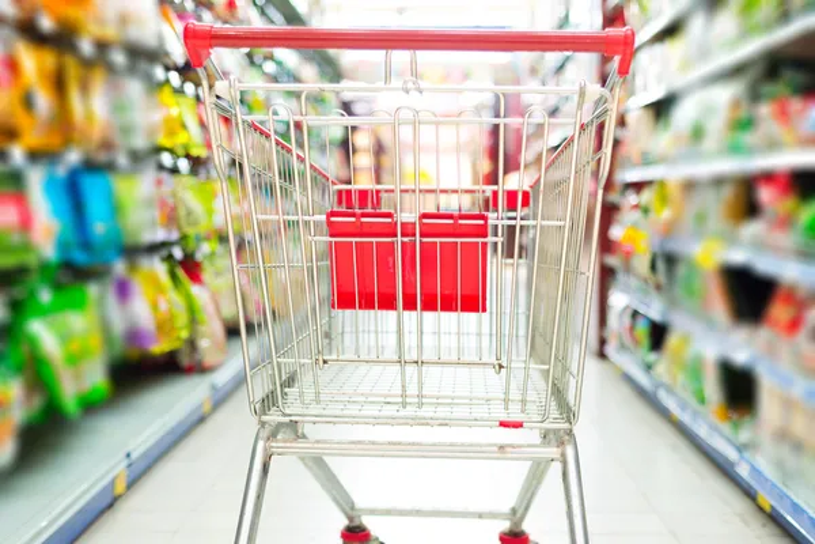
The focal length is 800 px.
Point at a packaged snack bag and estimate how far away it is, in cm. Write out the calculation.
Pixel: (61, 346)
Endpoints: (46, 268), (75, 416)
Apparent span = √((75 - 46)² + (416 - 268)²) = 151 px
True span ≈ 29.5 cm
Distance = focal length · true span / apparent span = 800 · 29.5 / 151 = 156.3 cm
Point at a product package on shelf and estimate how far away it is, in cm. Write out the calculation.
Pixel: (203, 323)
Endpoints: (194, 260), (208, 369)
Apparent span = √((208 - 194)² + (369 - 260)²) = 110 px
True span ≈ 28.0 cm
Distance = focal length · true span / apparent span = 800 · 28.0 / 110 = 203.6 cm
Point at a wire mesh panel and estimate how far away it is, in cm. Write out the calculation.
Pixel: (413, 252)
Endpoints: (231, 225), (590, 279)
Apparent span = √((590 - 231)² + (279 - 225)²) = 363 px
True span ≈ 50.1 cm
Distance = focal length · true span / apparent span = 800 · 50.1 / 363 = 110.4 cm
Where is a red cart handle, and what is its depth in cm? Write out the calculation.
Pixel: (408, 40)
Endpoints: (184, 36), (632, 44)
Apparent span = √((632 - 184)² + (44 - 36)²) = 448 px
True span ≈ 54.1 cm
Distance = focal length · true span / apparent span = 800 · 54.1 / 448 = 96.6 cm
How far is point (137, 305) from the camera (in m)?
1.813
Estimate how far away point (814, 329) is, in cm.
135.1
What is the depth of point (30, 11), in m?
1.487
